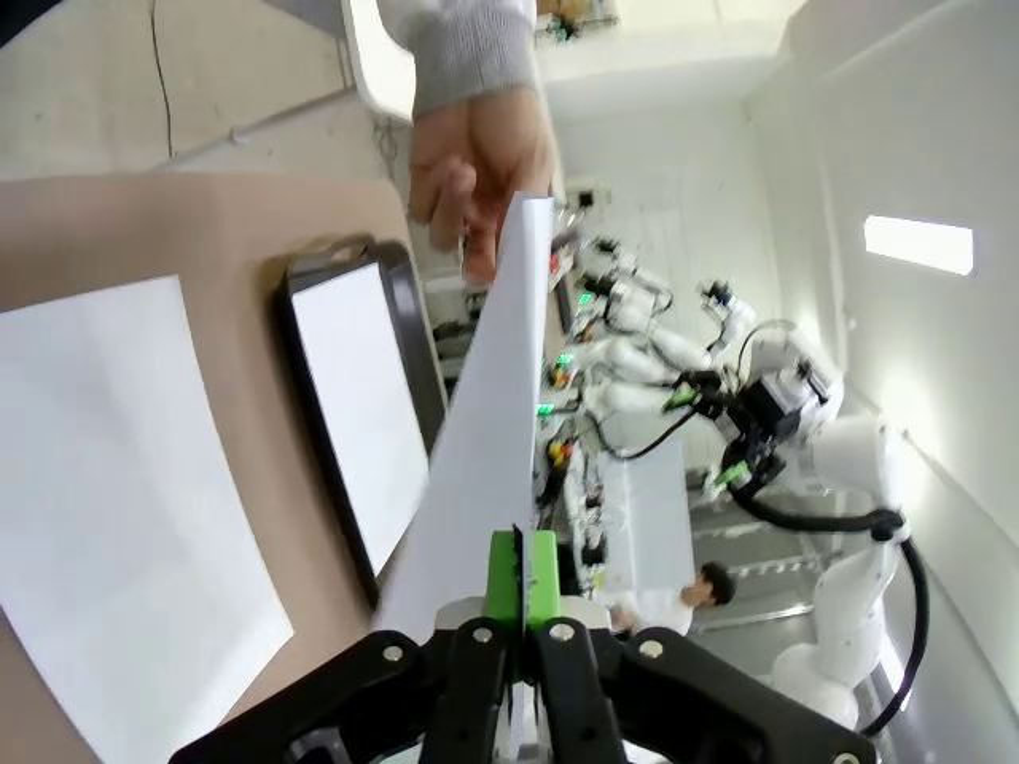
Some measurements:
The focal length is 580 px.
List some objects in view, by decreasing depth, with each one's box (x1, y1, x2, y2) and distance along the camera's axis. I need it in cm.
1. white chair: [342, 0, 416, 123]; 77.3 cm
2. black tray: [272, 237, 446, 608]; 71.5 cm

